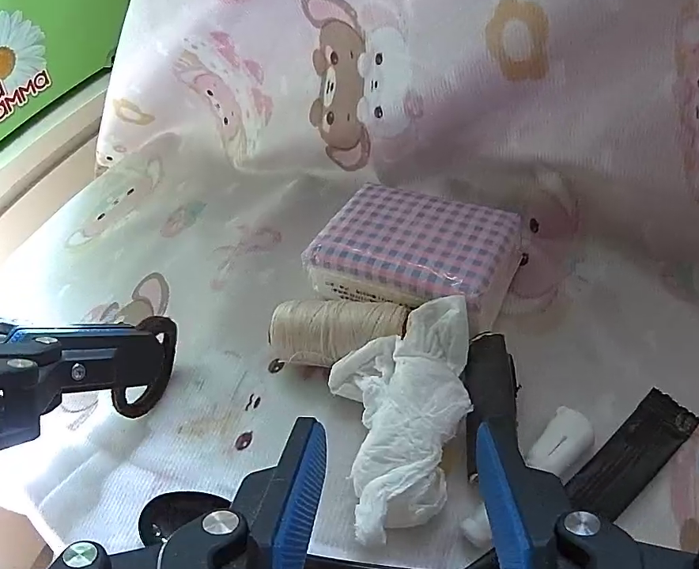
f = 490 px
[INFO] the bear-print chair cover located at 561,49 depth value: 15.1 centimeters
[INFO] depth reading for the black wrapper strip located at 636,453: 12.7 centimeters
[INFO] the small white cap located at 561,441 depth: 13.4 centimeters
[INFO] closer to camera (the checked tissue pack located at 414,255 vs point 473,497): point 473,497
